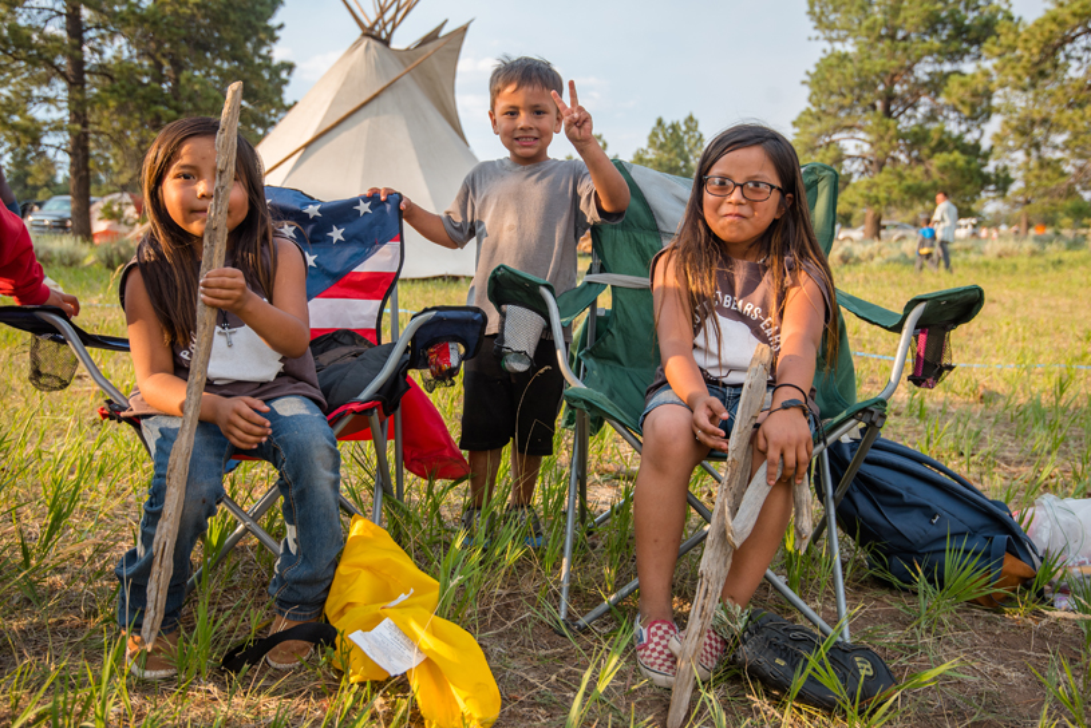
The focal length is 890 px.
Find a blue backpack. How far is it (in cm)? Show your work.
Position in the image: (925, 515)
Edges: (831, 475), (1038, 566)
Size in the image = √((1038 − 831)² + (566 − 475)²) = 226 px
Actual size ≈ 38.3 cm
Distance = focal length × actual size / size in the image = 890 × 38.3 / 226 = 150.8 cm
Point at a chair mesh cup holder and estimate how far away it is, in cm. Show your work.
Position in the image: (518, 339)
Edges: (512, 372), (525, 308)
Size in the image = √((525 − 512)² + (372 − 308)²) = 65 px
Actual size ≈ 11.1 cm
Distance = focal length × actual size / size in the image = 890 × 11.1 / 65 = 152.0 cm
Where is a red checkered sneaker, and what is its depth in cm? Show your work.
Position in the image: (656, 652)
Edges: (653, 621), (660, 687)
Size in the image = √((660 − 653)² + (687 − 621)²) = 66 px
Actual size ≈ 9.0 cm
Distance = focal length × actual size / size in the image = 890 × 9.0 / 66 = 121.4 cm
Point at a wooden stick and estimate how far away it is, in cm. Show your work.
Position in the image: (197, 371)
Edges: (149, 648), (237, 82)
Size in the image = √((237 − 149)² + (648 − 82)²) = 573 px
Actual size ≈ 71.0 cm
Distance = focal length × actual size / size in the image = 890 × 71.0 / 573 = 110.3 cm
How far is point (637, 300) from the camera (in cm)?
169.8
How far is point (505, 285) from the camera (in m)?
1.415
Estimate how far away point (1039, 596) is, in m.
1.456
